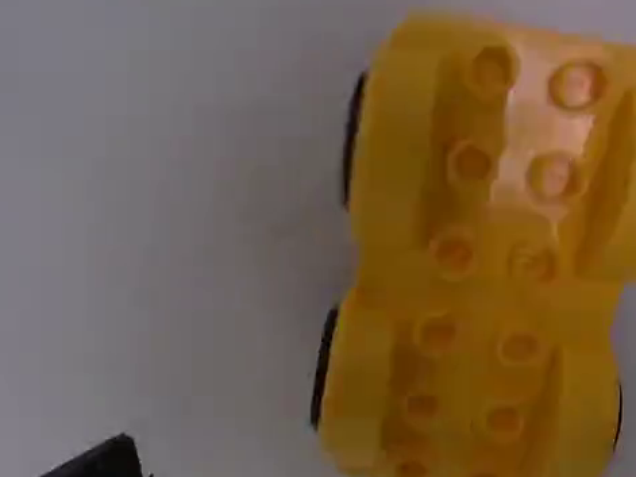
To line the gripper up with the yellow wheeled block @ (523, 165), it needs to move 2.1 cm to the right.
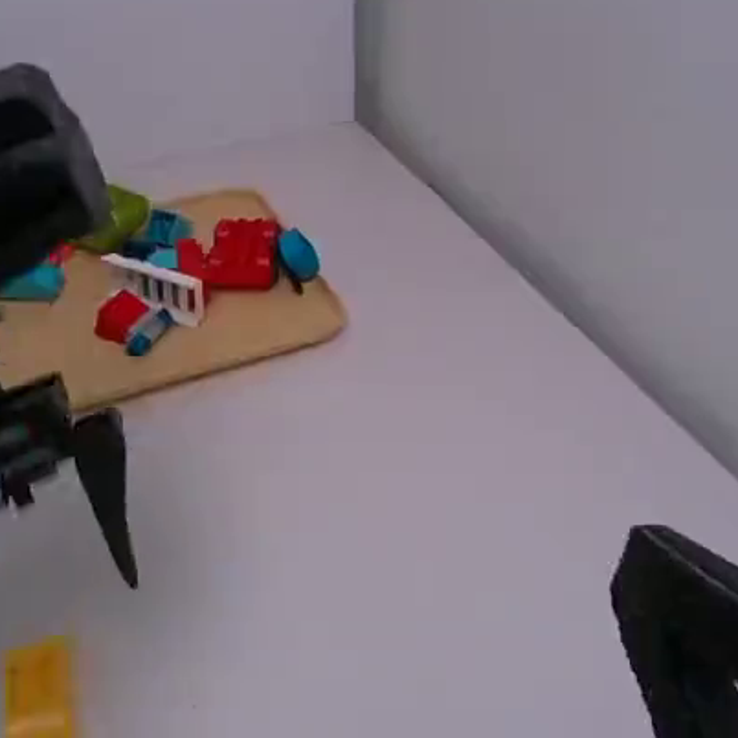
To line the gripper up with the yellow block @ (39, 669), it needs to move 11.9 cm to the left.
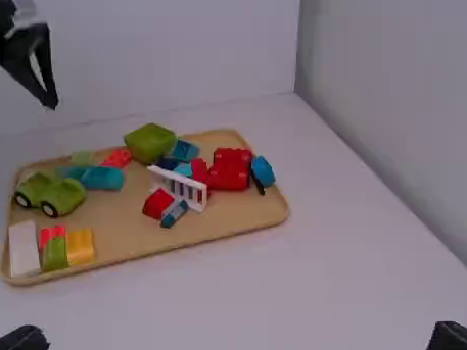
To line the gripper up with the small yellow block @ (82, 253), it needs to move 19.1 cm to the left.
